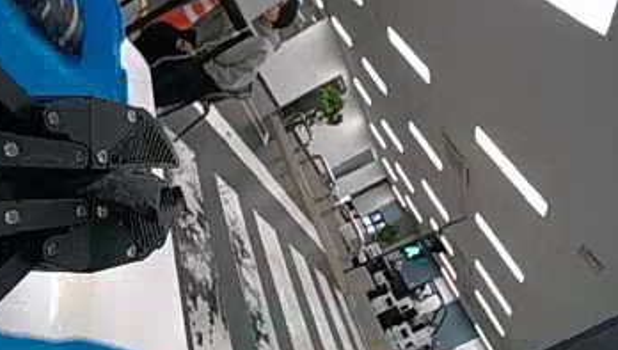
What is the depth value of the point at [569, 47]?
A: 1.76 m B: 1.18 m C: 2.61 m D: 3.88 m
C: 2.61 m
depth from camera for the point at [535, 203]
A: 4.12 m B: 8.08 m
A: 4.12 m
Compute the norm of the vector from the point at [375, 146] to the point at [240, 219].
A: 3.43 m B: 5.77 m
B: 5.77 m
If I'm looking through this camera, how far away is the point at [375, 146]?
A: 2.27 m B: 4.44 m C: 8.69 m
C: 8.69 m
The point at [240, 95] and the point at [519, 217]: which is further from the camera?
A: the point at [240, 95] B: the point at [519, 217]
B: the point at [519, 217]
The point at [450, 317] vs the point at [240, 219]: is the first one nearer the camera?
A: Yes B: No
B: No
